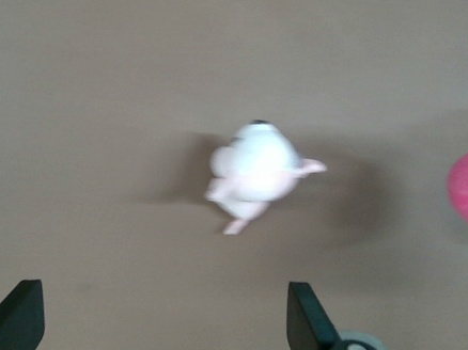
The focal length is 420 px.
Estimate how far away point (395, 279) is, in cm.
78.1
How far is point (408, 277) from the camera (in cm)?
78.7
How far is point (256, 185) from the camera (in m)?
0.556
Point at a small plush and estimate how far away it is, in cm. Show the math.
Pixel: (258, 169)
Edge pixels: (231, 140), (275, 200)
Size in the image = √((275 − 231)² + (200 − 140)²) = 74 px
Physical size ≈ 10.3 cm
Depth = focal length × physical size ÷ size in the image = 420 × 10.3 ÷ 74 = 58.5 cm
